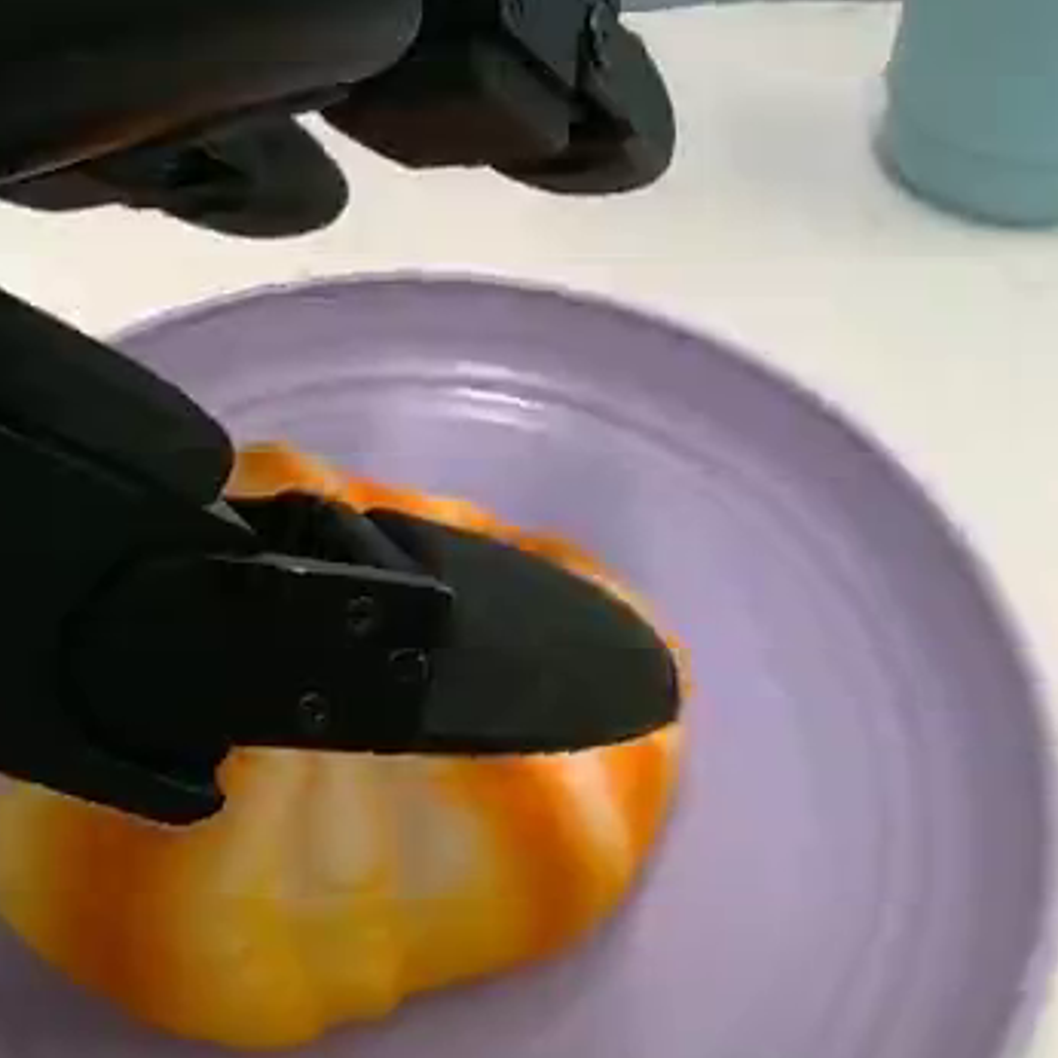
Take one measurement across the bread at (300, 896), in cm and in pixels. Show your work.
Actual size ~ 8.6 cm
Edges: (0, 914), (635, 878)
Size in pixels = sqrt((635 - 0)**2 + (914 - 878)**2) = 636 px
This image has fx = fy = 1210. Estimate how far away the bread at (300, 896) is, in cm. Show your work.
Depth = focal length * actual size / size in pixels = 1210 * 8.6 / 636 = 16.4 cm
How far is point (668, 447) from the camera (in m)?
0.24
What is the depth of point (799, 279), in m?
0.30
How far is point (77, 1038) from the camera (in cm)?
15.8
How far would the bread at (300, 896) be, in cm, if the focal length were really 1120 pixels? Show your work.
Depth = focal length * actual size / size in pixels = 1120 * 8.6 / 636 = 15.1 cm
